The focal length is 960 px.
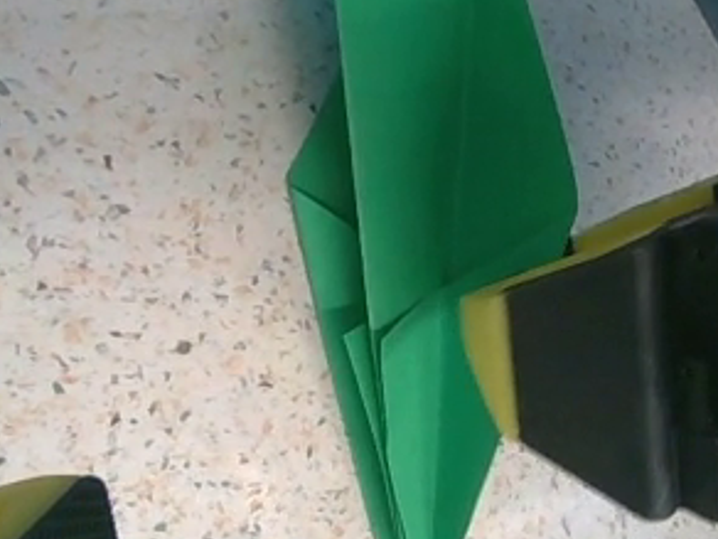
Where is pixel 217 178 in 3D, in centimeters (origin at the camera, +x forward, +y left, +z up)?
(24.6, 3.6, 2.4)

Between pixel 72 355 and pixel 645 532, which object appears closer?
pixel 72 355

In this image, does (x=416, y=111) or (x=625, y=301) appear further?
(x=416, y=111)

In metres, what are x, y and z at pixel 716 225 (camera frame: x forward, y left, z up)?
(0.183, -0.070, 0.009)

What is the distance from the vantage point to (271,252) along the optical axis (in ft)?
0.833

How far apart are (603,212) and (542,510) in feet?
0.330

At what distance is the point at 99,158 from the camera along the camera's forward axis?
0.753 feet

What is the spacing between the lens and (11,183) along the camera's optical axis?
0.218 m

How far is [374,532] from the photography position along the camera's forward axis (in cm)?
26.6

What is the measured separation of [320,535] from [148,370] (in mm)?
65

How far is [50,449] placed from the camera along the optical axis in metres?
0.222

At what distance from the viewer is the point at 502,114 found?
0.262 metres

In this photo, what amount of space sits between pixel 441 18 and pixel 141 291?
106 millimetres

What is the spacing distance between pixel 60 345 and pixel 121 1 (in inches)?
3.30

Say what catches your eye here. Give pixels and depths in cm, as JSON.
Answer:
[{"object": "plane", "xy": [421, 180], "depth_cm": 26.1}]

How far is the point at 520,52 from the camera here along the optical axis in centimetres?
25.8

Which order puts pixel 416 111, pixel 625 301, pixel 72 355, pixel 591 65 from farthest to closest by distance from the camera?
pixel 591 65 → pixel 416 111 → pixel 72 355 → pixel 625 301

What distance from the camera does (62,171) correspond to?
22.4cm
